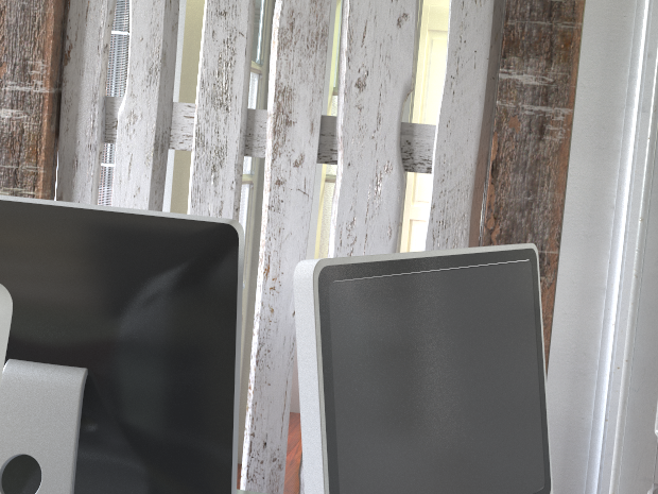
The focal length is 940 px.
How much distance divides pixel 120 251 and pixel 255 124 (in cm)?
120

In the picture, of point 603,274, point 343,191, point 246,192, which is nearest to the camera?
point 603,274

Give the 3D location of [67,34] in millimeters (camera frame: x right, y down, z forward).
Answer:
(-656, -535, 2404)

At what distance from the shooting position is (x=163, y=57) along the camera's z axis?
2.36 metres

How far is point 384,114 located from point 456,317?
1.29 m

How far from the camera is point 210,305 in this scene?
1.18 meters

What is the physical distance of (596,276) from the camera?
84.5 inches

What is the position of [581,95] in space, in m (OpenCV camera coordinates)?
(0.58, -0.35, 2.12)

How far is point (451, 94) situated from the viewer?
2.22 m

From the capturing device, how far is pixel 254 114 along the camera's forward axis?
2.34 metres

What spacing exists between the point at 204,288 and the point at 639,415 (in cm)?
140

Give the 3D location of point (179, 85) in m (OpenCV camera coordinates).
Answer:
(-0.41, -0.45, 2.64)

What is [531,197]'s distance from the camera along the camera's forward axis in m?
2.16

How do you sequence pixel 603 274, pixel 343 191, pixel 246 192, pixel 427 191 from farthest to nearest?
1. pixel 427 191
2. pixel 246 192
3. pixel 343 191
4. pixel 603 274

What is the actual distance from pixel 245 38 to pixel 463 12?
537mm

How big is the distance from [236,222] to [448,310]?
0.30 meters

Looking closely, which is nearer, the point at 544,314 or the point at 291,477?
the point at 544,314

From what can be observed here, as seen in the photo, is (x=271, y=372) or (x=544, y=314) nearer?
(x=544, y=314)

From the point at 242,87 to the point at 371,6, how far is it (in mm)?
375

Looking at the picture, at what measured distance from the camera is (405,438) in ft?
3.09

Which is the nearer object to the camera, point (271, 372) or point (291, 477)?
point (271, 372)

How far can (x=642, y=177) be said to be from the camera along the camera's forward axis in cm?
208

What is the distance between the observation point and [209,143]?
92.8 inches
